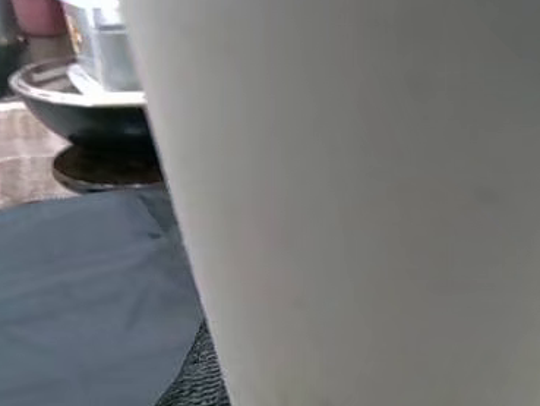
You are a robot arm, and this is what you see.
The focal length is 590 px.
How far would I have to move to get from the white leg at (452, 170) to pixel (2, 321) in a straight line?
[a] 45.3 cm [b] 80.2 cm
a
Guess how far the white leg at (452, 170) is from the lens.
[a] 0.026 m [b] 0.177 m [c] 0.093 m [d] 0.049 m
d
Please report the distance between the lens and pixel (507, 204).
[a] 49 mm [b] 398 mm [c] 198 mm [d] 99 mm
a
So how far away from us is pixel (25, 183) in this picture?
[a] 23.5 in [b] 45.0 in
a
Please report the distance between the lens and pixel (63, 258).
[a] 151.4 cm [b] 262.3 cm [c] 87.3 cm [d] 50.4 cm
d
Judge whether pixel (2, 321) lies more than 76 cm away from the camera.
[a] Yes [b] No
b
